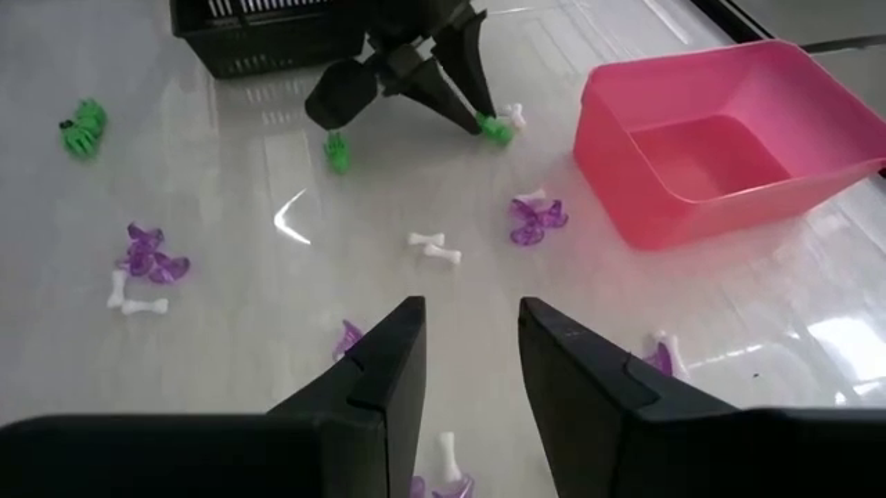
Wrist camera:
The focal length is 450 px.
Input: Which side should I shove the pink bin seen at <724, 137> from, right or left, so it slides out of the frame across the more distant side edge?
Output: right
Input: To shove the pink bin seen at <724, 137> toward the middle of the image, which side of it do you press on, right or left?
Output: right
